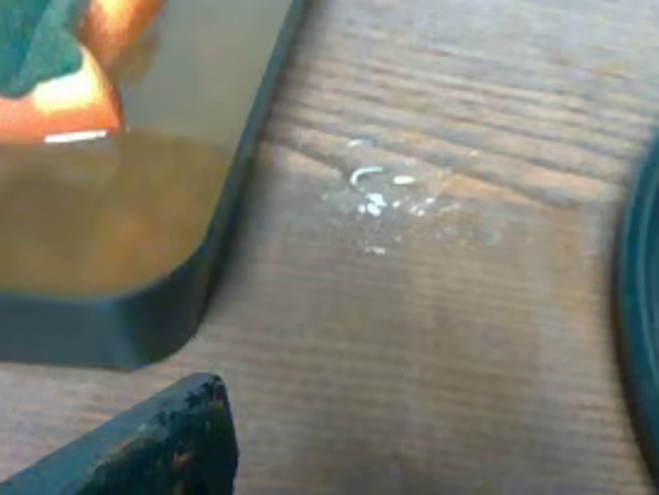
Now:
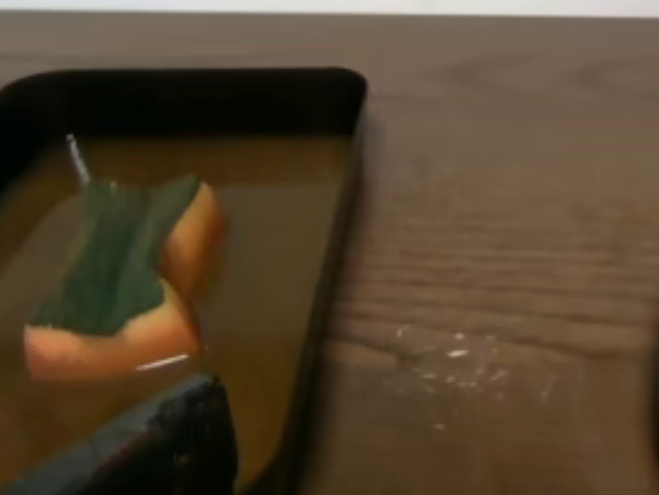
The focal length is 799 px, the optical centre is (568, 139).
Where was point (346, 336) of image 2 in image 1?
[287, 141]
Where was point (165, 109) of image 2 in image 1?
out of view
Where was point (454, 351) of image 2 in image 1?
[402, 177]
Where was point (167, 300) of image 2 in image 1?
[86, 69]
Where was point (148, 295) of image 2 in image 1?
[63, 59]
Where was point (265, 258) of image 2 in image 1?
[204, 45]
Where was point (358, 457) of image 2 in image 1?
[288, 268]
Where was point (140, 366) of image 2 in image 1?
[49, 136]
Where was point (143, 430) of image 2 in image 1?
on the gripper
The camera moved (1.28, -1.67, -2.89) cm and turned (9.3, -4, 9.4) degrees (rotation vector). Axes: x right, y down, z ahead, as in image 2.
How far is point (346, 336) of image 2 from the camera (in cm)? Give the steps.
In image 1: (287, 141)
Lens distortion: small
With the camera's turn undone = (287, 141) rotated by (-9.3, 4, -9.4) degrees = (358, 311)
Shift in y = 311 - 336 = -25 px
Pixels from centre = 311 - 139 = 172 px
Depth = (focal length · move down - pixels from centre · move ahead) / shift = (799 · (-1.67) - 172 · (-2.89)) / (-25) = (-1334.33 - (-497.08)) / (-25) = -837.25 / (-25) = 33.5 cm
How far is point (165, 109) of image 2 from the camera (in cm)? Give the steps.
In image 1: out of view, so can't triangulate
Estimated depth ≈ 43.8 cm
